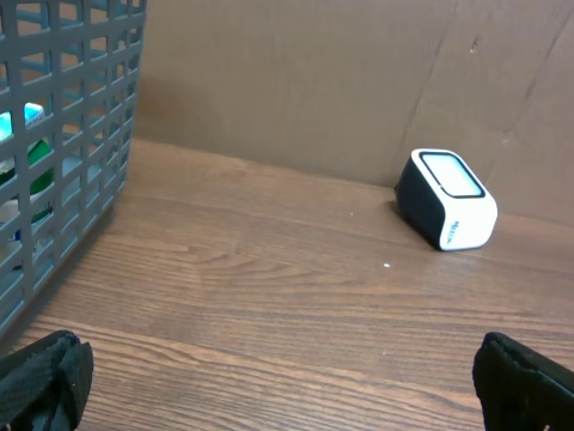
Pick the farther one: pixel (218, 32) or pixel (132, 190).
I think pixel (218, 32).
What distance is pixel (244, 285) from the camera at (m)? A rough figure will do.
Maybe 0.37 m.
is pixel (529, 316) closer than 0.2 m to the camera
No
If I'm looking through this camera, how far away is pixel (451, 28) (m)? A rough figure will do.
Pixel (451, 28) sits about 0.53 m away.
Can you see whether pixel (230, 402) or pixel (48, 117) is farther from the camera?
Pixel (230, 402), I'd say.
